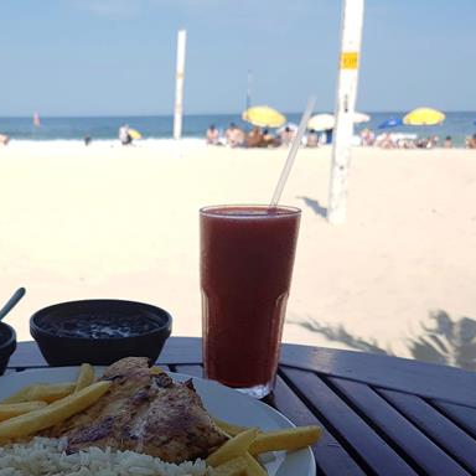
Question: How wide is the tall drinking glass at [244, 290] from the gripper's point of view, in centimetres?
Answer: 6.6 centimetres

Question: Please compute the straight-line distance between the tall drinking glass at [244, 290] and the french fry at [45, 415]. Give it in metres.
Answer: 0.235 metres

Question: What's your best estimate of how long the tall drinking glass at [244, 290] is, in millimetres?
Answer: 144 millimetres

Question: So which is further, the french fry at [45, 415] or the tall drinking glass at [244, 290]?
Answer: The tall drinking glass

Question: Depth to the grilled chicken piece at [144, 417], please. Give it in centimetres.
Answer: 58.5 centimetres

